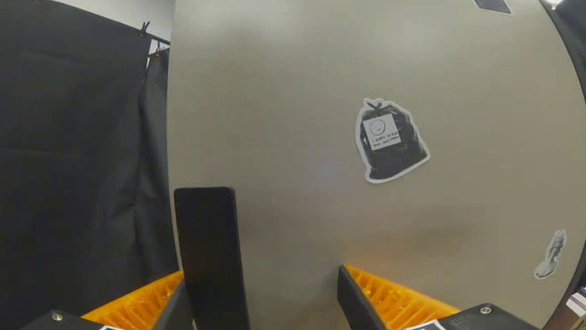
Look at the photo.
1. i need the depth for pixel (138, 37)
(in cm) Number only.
97.0
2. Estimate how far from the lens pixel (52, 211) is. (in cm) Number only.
58.2
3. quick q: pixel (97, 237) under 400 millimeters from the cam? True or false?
False.
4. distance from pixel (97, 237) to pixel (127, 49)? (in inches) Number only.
33.2
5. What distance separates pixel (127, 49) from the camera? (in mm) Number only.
909
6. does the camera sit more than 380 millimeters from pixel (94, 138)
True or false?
True.
